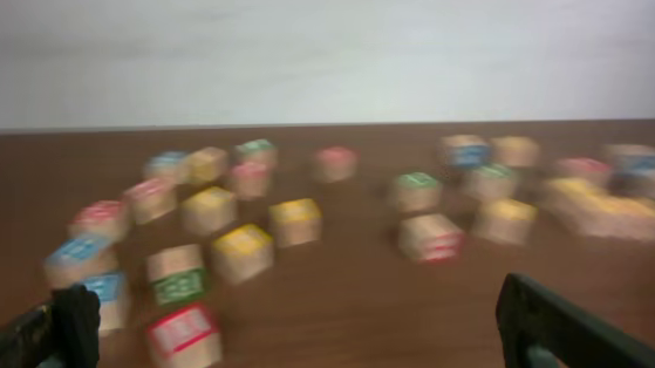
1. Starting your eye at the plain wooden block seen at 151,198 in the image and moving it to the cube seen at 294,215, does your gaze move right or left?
Right.
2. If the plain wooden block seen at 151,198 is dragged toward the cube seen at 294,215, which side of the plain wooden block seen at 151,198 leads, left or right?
Right.
